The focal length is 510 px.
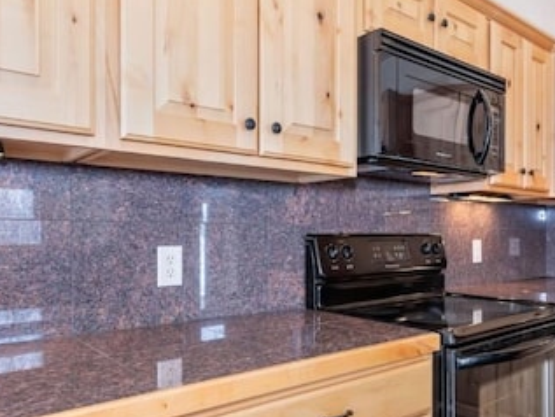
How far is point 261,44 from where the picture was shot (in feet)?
4.62

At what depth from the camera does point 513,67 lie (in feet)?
7.23

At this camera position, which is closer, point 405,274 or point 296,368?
point 296,368

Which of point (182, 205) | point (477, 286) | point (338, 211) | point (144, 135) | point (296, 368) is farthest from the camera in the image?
point (477, 286)

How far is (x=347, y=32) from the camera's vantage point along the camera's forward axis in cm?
159

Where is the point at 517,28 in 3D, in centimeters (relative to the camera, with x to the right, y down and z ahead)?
(109, -81, 221)

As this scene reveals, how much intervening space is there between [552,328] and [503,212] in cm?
109

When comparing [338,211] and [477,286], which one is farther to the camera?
[477,286]

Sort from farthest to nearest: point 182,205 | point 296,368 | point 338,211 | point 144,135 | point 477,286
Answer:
point 477,286, point 338,211, point 182,205, point 144,135, point 296,368

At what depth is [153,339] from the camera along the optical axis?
4.29 ft

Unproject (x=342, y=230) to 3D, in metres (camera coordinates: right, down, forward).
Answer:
(0.25, 0.09, 1.91)

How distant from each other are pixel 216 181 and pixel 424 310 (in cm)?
82

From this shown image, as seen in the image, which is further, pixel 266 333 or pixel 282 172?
pixel 282 172

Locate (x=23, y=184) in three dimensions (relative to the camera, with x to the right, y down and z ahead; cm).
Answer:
(-61, -5, 134)

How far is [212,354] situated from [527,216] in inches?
91.8

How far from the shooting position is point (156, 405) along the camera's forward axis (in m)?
0.86

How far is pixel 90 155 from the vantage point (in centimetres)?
128

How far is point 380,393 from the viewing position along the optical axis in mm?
1178

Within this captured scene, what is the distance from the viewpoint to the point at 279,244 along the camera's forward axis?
5.69 ft

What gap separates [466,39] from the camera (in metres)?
1.98

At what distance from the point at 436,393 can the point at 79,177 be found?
112cm

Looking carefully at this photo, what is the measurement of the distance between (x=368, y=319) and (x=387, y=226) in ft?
2.05

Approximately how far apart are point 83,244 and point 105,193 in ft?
0.49
